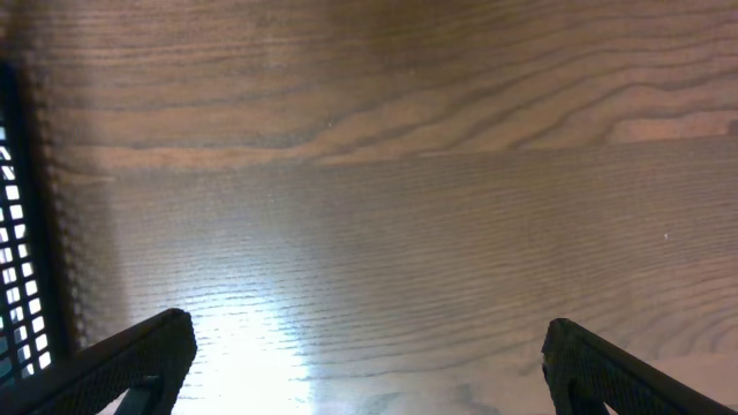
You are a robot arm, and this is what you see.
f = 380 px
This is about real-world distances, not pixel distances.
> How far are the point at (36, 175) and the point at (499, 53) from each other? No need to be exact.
34 centimeters.
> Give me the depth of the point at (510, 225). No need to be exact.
29 centimeters.
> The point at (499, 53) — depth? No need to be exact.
27 centimeters.
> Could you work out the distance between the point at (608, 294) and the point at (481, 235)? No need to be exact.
12 centimeters.
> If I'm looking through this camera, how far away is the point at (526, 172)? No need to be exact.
28 centimeters.
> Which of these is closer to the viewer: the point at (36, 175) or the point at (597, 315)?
The point at (36, 175).
